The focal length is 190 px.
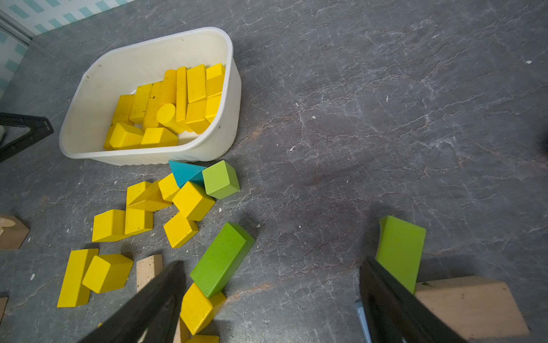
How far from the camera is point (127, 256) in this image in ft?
0.824

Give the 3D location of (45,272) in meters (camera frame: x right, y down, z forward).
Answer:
(-0.321, 0.144, 0.275)

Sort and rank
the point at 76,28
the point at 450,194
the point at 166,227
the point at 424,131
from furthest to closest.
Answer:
the point at 76,28 → the point at 166,227 → the point at 424,131 → the point at 450,194

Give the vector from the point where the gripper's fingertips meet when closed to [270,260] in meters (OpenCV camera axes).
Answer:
(0.001, 0.044, 0.110)

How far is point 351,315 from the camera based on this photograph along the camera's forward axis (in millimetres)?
173

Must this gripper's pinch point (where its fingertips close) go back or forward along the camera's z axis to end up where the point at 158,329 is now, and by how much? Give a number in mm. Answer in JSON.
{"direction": "back", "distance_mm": 17}

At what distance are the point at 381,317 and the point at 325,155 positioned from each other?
0.539 feet

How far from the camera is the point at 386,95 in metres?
0.232

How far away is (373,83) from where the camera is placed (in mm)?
241

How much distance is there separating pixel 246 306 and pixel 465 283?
18.9 centimetres

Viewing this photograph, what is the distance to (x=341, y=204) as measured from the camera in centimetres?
20.5

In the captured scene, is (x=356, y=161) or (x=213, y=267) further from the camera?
(x=356, y=161)

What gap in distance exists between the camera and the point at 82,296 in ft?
0.784

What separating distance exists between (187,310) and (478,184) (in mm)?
298

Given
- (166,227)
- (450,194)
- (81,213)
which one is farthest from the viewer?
(81,213)

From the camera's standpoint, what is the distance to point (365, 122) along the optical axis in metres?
0.227

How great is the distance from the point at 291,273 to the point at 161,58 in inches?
13.03

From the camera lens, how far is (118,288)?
0.233m

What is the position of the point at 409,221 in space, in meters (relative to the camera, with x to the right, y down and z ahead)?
(0.135, 0.050, 0.185)

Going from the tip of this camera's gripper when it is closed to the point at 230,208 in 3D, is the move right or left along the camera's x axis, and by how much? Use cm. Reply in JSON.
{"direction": "left", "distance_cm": 4.8}

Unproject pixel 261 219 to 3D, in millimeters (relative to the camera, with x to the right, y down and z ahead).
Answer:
(-9, 57, 222)

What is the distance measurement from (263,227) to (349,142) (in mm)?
136

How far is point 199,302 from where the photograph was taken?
183 mm

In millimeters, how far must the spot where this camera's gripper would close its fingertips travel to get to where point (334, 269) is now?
121

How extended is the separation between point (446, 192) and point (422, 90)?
11.2cm

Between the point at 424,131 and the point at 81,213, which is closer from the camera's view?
the point at 424,131

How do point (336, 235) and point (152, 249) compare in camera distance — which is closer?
point (336, 235)
